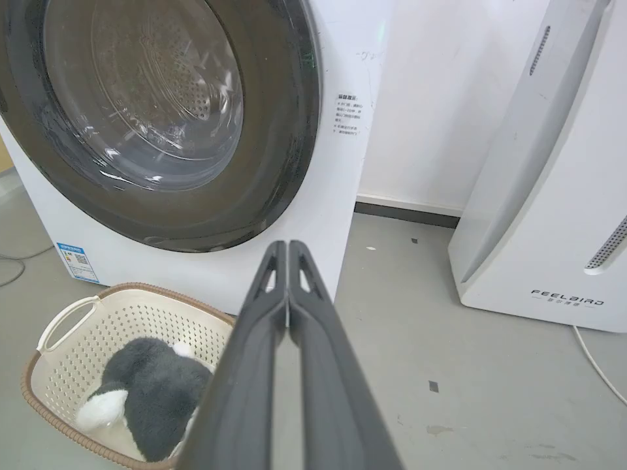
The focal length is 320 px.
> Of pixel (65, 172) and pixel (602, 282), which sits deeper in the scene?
pixel (602, 282)
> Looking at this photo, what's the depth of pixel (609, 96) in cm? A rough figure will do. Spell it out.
forty-six centimetres
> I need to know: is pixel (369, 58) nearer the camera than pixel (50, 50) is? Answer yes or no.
yes
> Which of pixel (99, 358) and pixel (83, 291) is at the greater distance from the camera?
pixel (83, 291)
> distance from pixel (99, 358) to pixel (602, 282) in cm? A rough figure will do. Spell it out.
ninety-six centimetres
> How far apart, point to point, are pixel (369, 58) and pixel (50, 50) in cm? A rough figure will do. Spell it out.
forty-three centimetres
